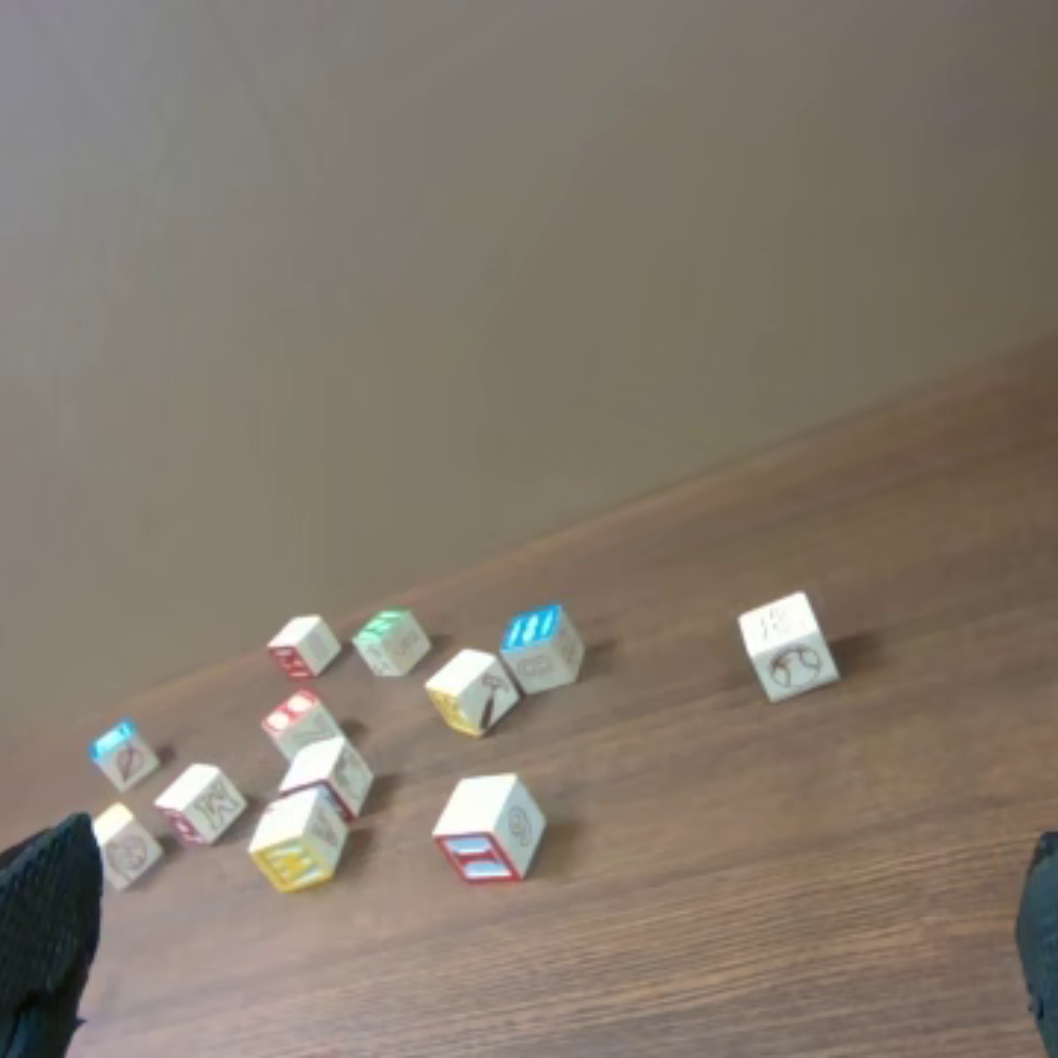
In relation to the shell-and-W cube at (474,695), is the yellow-faced cube at (298,839) right or left in the image? Answer in JSON.
Answer: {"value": "left"}
Is the blue-faced cube at (542,648) over 74 millimetres across? Answer in JSON.
Answer: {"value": false}
Estimate the width of the yellow-faced cube at (298,839): is it above 100 millimetres? Answer in JSON.
Answer: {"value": false}
As seen in the frame, should the blue-faced cube at (542,648) be carried up or down to reach the cream cube at (489,833)? Answer in JSON.
Answer: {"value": "down"}
Is the shell-and-W cube at (474,695) too wide for gripper fingers that max out at 24 millimetres? Answer in JSON.
Answer: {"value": true}
If the blue-faced cube at (542,648) were picked up and set down at the yellow-faced cube at (298,839), which way would it have moved across the image: left or right? Answer in JSON.
Answer: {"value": "left"}
